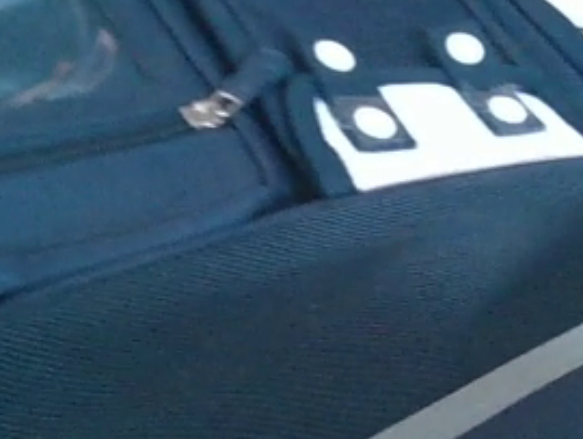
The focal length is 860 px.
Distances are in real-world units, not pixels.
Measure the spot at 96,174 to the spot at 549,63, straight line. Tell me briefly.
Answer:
Close to 19.4cm.
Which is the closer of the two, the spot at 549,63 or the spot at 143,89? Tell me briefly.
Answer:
Closer: the spot at 143,89
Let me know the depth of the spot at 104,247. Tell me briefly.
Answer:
Around 23.6cm.
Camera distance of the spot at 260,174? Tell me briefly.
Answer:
25.9cm.
